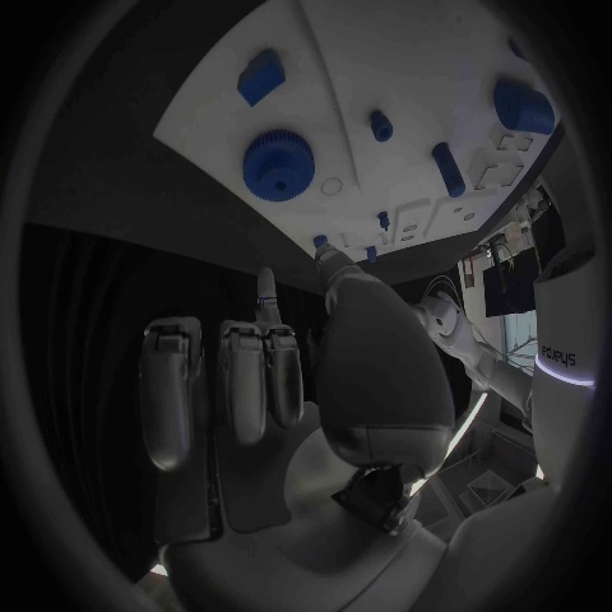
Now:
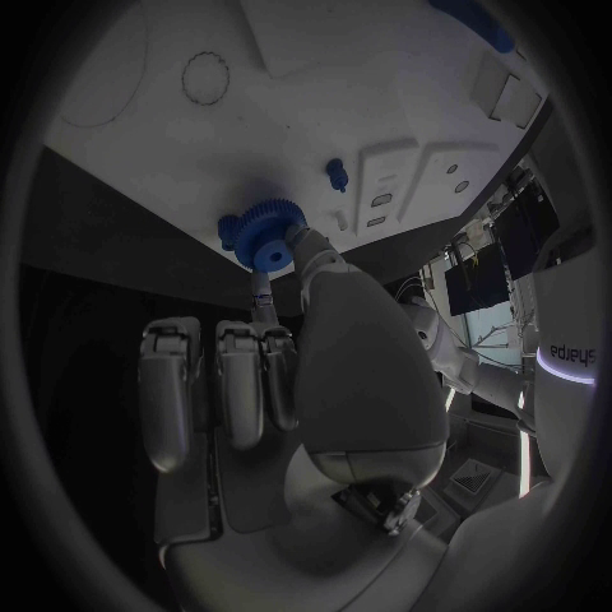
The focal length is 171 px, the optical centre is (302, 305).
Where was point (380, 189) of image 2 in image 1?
[408, 223]
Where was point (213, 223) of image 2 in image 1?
[311, 238]
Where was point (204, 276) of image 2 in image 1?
[289, 264]
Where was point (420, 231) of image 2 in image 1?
[443, 241]
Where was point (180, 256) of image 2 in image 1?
[281, 252]
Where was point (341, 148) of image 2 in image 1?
[386, 206]
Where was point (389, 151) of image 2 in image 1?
[413, 208]
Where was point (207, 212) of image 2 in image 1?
[310, 233]
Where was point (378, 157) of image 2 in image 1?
[406, 211]
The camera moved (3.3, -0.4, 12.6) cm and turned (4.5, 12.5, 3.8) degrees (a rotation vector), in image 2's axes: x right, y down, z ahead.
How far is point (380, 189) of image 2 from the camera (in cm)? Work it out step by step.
In image 1: (408, 223)
Lens distortion: too large to triangulate
Depth by eye ≈ 14.0 cm
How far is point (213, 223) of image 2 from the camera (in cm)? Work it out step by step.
In image 1: (311, 238)
Lens distortion: too large to triangulate
Depth by eye ≈ 13.6 cm
